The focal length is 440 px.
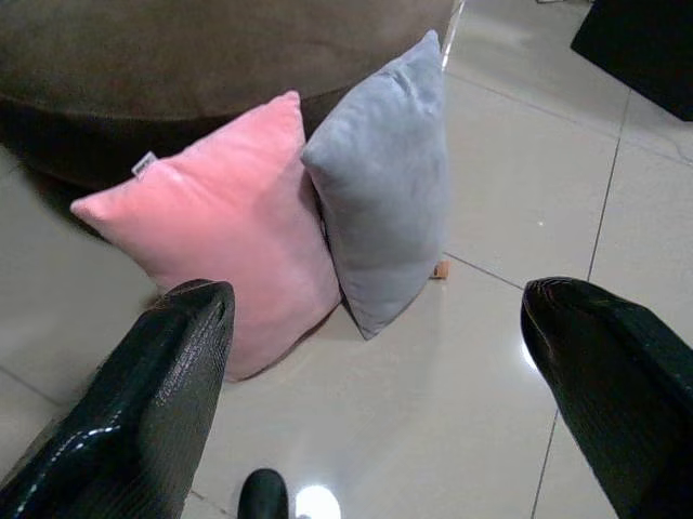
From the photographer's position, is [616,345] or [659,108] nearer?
[616,345]

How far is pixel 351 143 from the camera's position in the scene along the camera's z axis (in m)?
0.484

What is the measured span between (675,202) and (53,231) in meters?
1.297

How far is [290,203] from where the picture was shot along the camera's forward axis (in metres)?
0.535

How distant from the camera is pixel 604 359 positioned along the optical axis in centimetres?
7.4

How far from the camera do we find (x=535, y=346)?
100 mm

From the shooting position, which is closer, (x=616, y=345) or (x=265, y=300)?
(x=616, y=345)

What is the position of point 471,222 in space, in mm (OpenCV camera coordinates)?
(257, -74, 894)

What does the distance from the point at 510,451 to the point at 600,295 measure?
0.688 m

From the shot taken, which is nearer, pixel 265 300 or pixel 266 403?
pixel 265 300

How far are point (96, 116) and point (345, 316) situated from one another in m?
0.470

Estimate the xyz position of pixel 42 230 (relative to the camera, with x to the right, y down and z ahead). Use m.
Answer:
(-0.589, -0.054, 0.855)

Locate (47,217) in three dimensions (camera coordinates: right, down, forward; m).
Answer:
(-0.588, -0.081, 0.866)

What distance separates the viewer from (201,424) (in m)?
0.084

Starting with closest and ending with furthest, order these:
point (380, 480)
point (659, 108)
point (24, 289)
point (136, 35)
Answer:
point (136, 35), point (380, 480), point (24, 289), point (659, 108)

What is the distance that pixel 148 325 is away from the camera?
2.82 inches

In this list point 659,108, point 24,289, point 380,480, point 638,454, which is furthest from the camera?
point 659,108

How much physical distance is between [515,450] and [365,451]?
0.232 meters

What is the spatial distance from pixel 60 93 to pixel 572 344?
1.923 feet

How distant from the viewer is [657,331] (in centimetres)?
6.9

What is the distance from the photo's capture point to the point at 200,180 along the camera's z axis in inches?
18.81

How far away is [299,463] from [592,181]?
845 mm

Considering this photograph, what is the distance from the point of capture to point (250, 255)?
52.0cm
